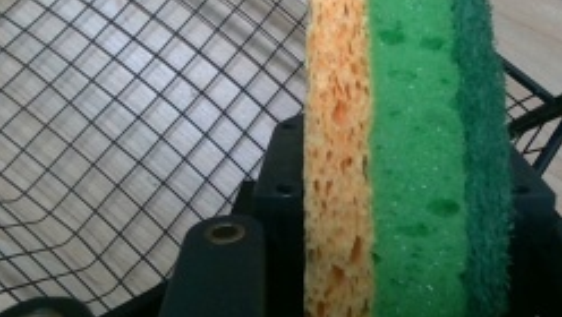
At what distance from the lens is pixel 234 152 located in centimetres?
20.9

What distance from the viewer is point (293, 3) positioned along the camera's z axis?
0.220 m

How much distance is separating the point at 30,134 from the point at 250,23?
102mm

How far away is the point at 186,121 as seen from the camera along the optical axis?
0.213 metres

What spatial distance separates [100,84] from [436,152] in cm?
18.9

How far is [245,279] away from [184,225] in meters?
0.146

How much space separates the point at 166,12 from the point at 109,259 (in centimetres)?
10.7

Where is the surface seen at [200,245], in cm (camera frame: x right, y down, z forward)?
(-1.1, 1.2, 7.2)

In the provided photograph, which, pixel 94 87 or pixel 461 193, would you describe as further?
pixel 94 87

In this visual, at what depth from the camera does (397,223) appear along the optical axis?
57mm

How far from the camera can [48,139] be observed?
0.215 m

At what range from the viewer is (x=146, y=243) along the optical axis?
0.674 feet

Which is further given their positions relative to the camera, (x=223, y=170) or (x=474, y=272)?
(x=223, y=170)

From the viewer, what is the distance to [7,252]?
209 mm

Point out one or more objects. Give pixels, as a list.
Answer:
- sponge [406, 166]

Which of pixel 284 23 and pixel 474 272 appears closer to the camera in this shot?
pixel 474 272

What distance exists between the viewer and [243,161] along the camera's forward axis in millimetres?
209

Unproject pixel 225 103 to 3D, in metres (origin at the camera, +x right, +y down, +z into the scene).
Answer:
(-0.023, -0.024, 0.214)
